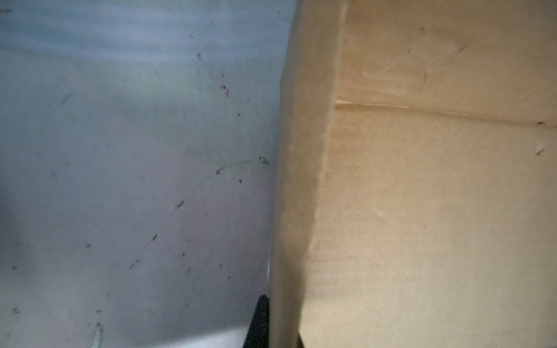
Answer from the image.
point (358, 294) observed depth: 10 centimetres
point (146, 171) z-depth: 9 centimetres
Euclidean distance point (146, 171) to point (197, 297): 6 centimetres
